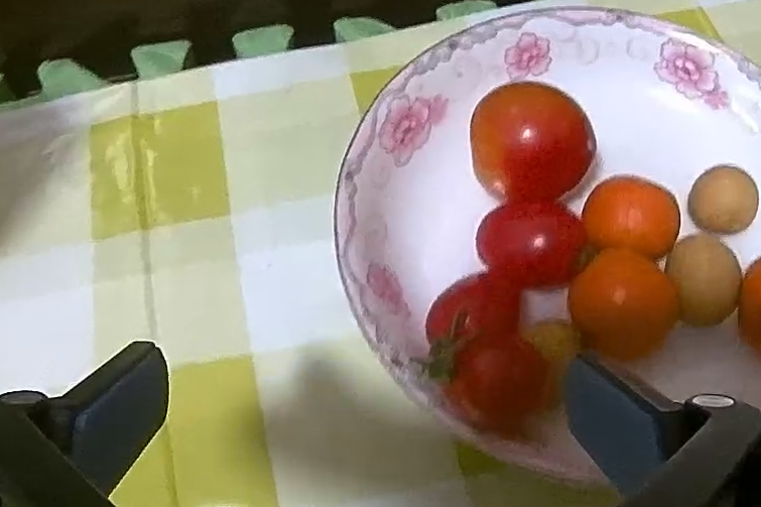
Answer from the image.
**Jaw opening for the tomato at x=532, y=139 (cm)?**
4.2cm

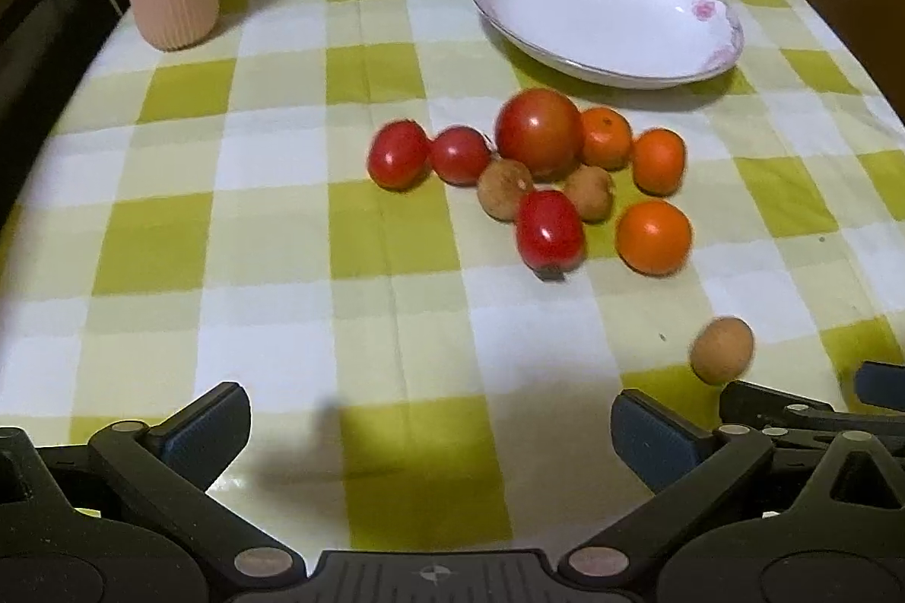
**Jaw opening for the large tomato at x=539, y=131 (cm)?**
4.1cm

